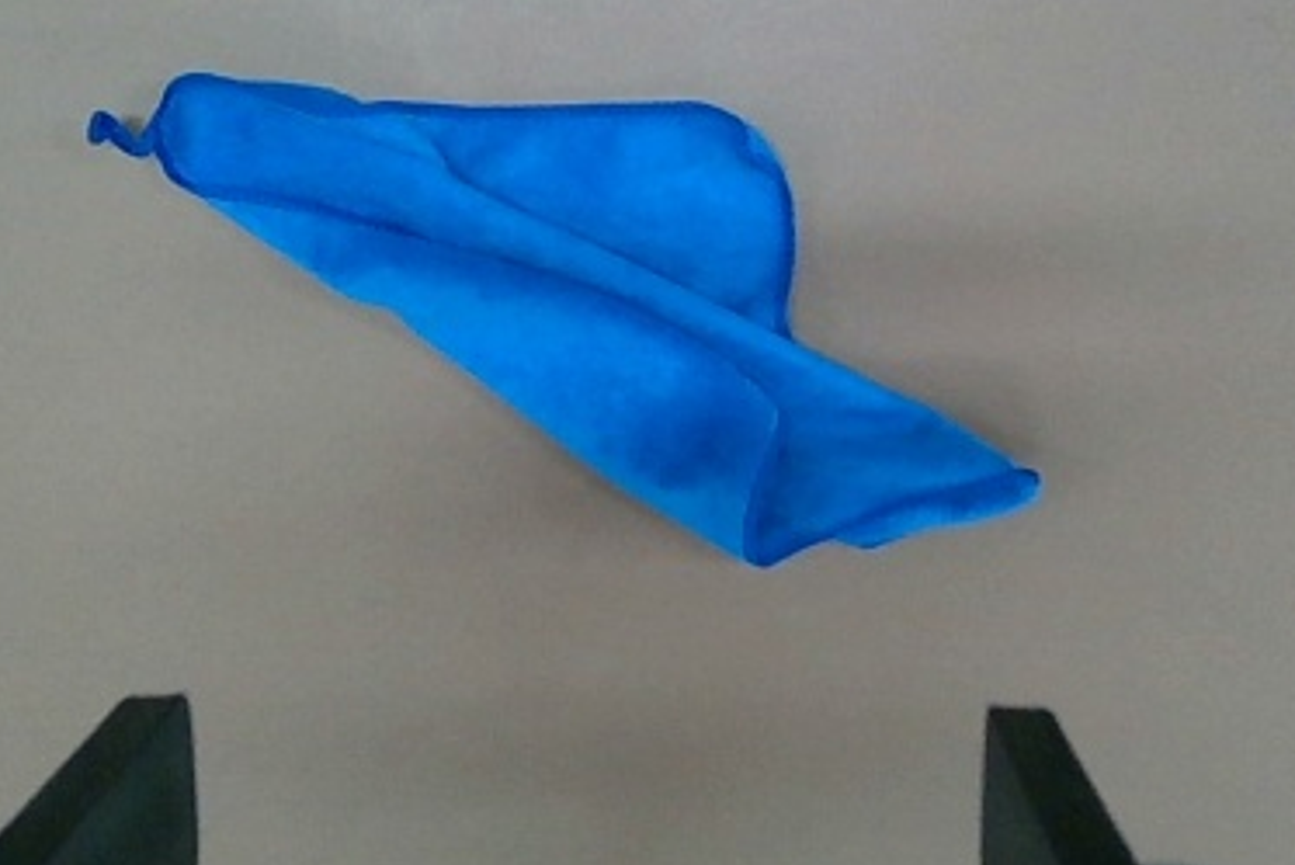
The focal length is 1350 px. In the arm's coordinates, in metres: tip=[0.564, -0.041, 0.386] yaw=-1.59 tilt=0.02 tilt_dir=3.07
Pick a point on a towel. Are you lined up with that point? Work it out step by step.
Towel: at (591, 255)
Spot straight below the gripper: (654, 262)
Error right in the picture ≈ -0.025 m
Error up in the picture ≈ 0.005 m
Picture right, in the arm's axes = (cos(yaw), sin(yaw)) = (cos(-1.59), sin(-1.59)) = (-0.019, -1.000)
Picture up, in the arm's axes = (-sin(yaw), cos(yaw)) = (1.000, -0.019)
Move = error right · picture right + error up · picture up = -0.025 · (-0.019, -1.000) + 0.005 · (1.000, -0.019) = (0.005, 0.025) m
New position = tip + move = (0.564, -0.041) + (0.005, 0.025) = (0.569, -0.016) m
Length of the move = √(0.005² + 0.025²) = 0.025 m
Lined up (within 0.02 m)? 0.025 ≥ 0.02, so no
